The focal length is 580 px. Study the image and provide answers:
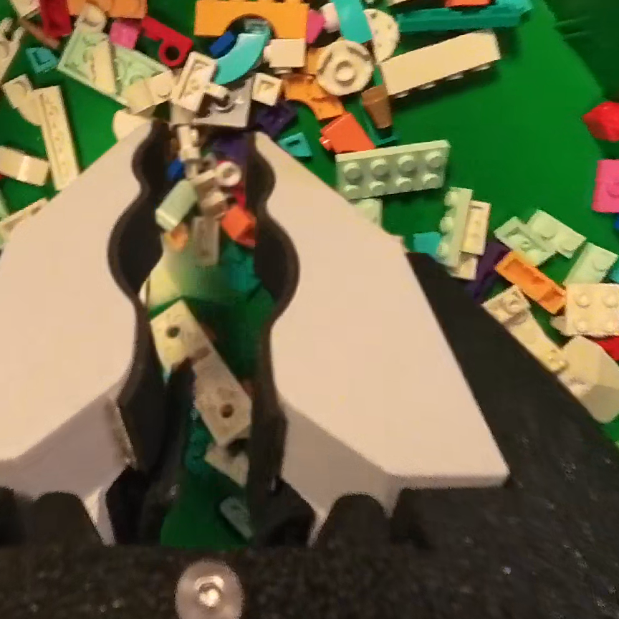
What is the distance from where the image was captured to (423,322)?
3.48 inches

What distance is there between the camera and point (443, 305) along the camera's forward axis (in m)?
0.091

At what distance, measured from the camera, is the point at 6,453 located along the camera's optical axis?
0.209ft

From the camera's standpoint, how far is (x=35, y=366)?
7.2 centimetres

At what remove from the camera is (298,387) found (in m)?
0.077

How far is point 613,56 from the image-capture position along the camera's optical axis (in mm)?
166

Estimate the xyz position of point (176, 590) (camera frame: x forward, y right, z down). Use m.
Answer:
(0.055, -0.012, 0.024)

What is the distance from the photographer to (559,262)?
205 millimetres

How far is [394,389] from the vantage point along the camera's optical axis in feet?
0.259

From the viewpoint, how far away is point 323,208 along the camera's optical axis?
0.106 metres
